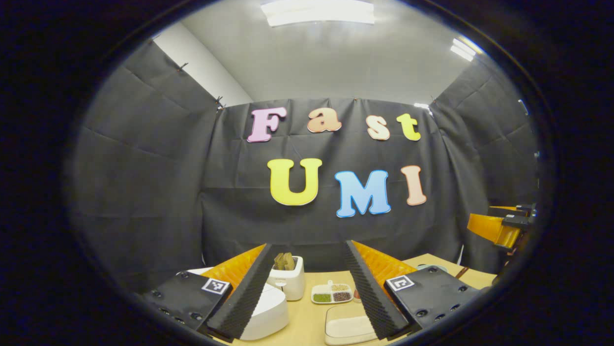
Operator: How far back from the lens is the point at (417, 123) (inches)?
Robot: Looks like 42.1 in.
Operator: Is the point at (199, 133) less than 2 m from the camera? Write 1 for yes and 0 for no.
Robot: 1
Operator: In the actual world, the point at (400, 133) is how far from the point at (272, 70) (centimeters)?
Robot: Just about 248.7 cm.
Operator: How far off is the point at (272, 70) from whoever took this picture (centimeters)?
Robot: 220.7 cm from the camera.
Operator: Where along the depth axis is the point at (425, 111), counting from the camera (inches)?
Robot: Somewhere near 44.7 in.
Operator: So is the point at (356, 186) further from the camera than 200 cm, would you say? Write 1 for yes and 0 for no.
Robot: 0
